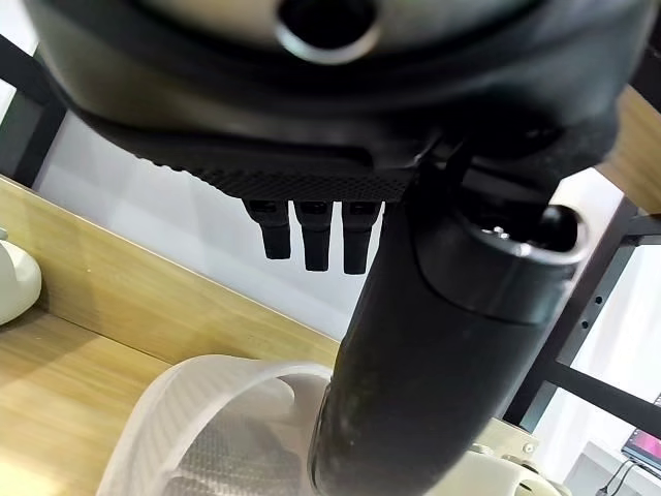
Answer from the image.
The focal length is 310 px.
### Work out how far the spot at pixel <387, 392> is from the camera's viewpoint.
6.9 centimeters

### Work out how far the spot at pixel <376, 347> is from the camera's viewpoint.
6.8 centimeters

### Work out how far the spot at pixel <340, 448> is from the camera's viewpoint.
8.6 centimeters

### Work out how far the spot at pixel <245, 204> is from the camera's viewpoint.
14.6 centimeters

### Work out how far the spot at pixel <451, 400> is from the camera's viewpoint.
6.4 centimeters

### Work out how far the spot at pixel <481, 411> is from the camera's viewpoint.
6.5 centimeters

